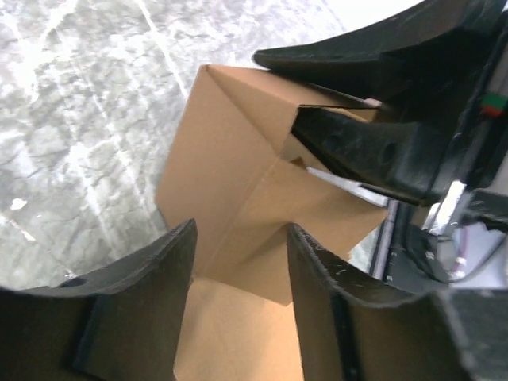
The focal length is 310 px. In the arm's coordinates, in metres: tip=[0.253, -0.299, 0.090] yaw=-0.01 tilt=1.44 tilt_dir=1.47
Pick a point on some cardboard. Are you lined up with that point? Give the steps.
Cardboard: pixel (235, 176)
Where the gripper would land if it went straight down: (235, 232)
Offset right in the picture ≈ -0.011 m
Offset up in the picture ≈ 0.021 m
Picture right, in the arm's axes = (cos(yaw), sin(yaw)) = (cos(-0.01), sin(-0.01)) = (1.000, -0.010)
Picture up, in the arm's axes = (-sin(yaw), cos(yaw)) = (0.010, 1.000)
Move = offset right × picture right + offset up × picture up = -0.011 × (1.000, -0.010) + 0.021 × (0.010, 1.000) = (-0.011, 0.021) m
New position = tip + move = (0.253, -0.299) + (-0.011, 0.021) = (0.242, -0.278) m
Distance to move = √((-0.011)² + 0.021²) = 0.024 m
Lined up (within 0.02 m)? 0.024 ≥ 0.02, so no
